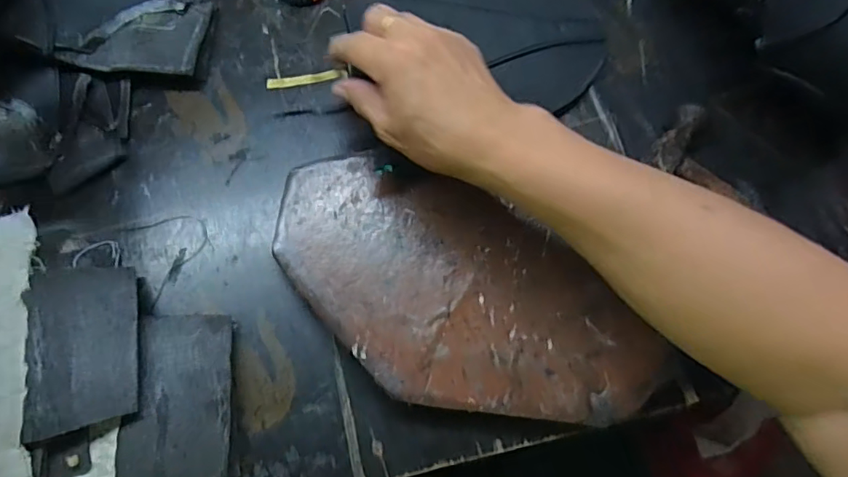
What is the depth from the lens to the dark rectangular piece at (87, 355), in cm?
33.0
